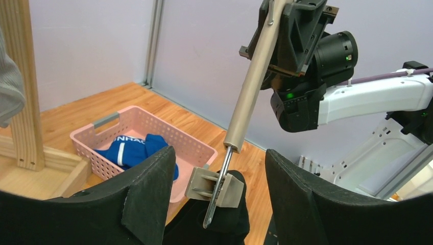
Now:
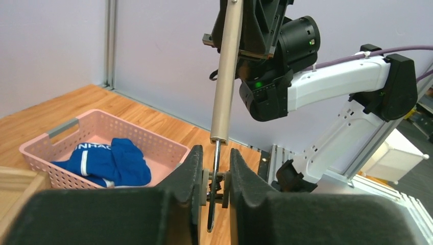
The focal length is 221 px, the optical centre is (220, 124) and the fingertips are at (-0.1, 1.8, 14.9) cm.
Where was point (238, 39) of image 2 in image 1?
[268, 58]
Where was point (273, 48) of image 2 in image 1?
[306, 66]
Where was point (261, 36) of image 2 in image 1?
[294, 56]
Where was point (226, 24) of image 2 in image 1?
[259, 43]
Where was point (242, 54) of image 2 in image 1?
[274, 69]
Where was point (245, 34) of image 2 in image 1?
[278, 53]
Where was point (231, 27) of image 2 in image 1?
[262, 47]
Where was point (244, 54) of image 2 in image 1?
[277, 69]
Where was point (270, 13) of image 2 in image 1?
[307, 32]
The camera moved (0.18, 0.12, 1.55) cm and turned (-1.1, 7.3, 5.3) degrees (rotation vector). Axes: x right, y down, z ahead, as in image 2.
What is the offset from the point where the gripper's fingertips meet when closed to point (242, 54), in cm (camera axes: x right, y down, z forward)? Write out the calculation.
Same point in image 1: (274, 69)
Lens distortion: small
Without the rotation = (274, 69) rotated by (1.1, -7.3, -5.3) degrees = (240, 62)
Shift in y = 62 − 54 = 8 px, too small to triangulate
Depth ≈ 23.5 cm
Right of the camera = (x − centre x) × depth / focal length = (242 − 220) × 23.5 / 221 = 2.3 cm
Down from the camera = (y − centre y) × depth / focal length = (54 − 124) × 23.5 / 221 = -7.4 cm
From the fingertips = (right, down, depth) − fingertips = (2.3, -7.4, 23.5) − (-0.1, 1.8, 14.9) = (2.4, -9.2, 8.6) cm
Between the fingers? no
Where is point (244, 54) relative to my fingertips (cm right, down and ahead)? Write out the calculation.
Same point in image 1: (277, 69)
Lens distortion: small
Without the rotation = (277, 69) rotated by (1.1, -7.3, -5.3) degrees = (243, 62)
Shift in y = 62 − 54 = 8 px, too small to triangulate
Depth ≈ 23.4 cm
Right of the camera = (x − centre x) × depth / focal length = (244 − 220) × 23.4 / 221 = 2.5 cm
Down from the camera = (y − centre y) × depth / focal length = (54 − 124) × 23.4 / 221 = -7.4 cm
From the fingertips = (right, down, depth) − fingertips = (2.5, -7.4, 23.4) − (-0.1, 1.8, 14.9) = (2.6, -9.2, 8.5) cm
Between the fingers? no
